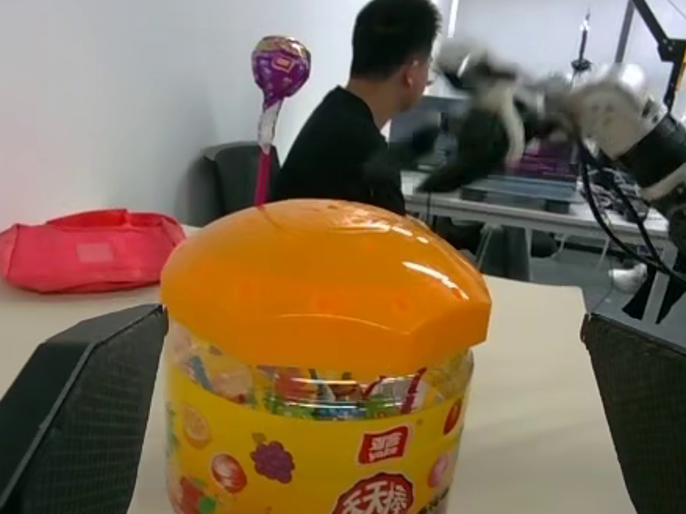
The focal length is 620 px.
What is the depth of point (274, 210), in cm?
26.3
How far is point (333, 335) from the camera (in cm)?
20.8
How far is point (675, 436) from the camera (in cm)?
7.5
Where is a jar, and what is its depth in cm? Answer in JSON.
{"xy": [314, 444], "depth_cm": 21.7}
